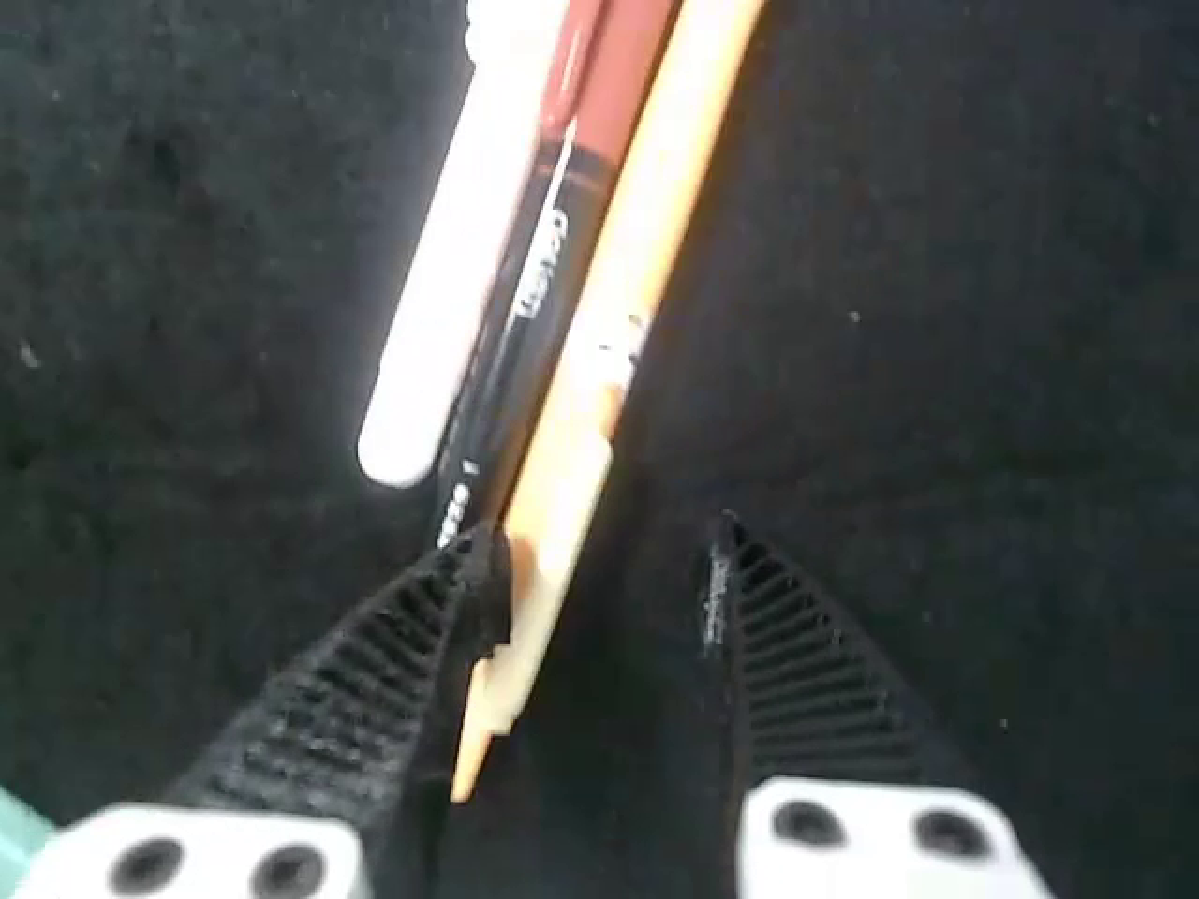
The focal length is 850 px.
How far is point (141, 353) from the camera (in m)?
0.140
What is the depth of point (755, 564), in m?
0.116
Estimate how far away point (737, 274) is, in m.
0.134
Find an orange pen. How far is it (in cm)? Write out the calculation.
Location: (637, 280)
Edges: (551, 381), (622, 405)
Size in the image = sqrt((622 - 551)**2 + (405 - 381)**2) = 75 px
Physical size ~ 1.2 cm
Distance = focal length * physical size / size in the image = 850 * 1.2 / 75 = 13.6 cm
